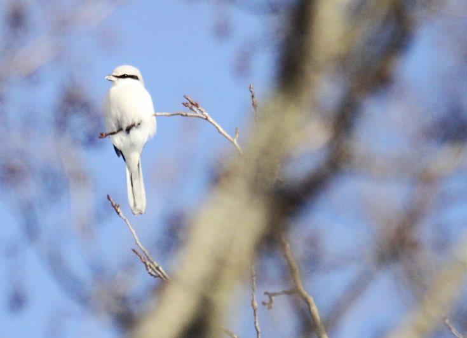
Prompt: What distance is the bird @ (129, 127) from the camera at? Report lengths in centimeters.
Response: It's about 162 cm away.

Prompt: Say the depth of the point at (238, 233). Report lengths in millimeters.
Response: Maybe 811 mm.

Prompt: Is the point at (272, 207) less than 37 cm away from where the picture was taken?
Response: no

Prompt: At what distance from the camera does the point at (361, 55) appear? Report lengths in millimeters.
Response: Approximately 821 mm.

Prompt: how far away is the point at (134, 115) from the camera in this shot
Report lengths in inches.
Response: Around 64 in.

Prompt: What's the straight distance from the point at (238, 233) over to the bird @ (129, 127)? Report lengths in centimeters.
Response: They're about 83 cm apart.

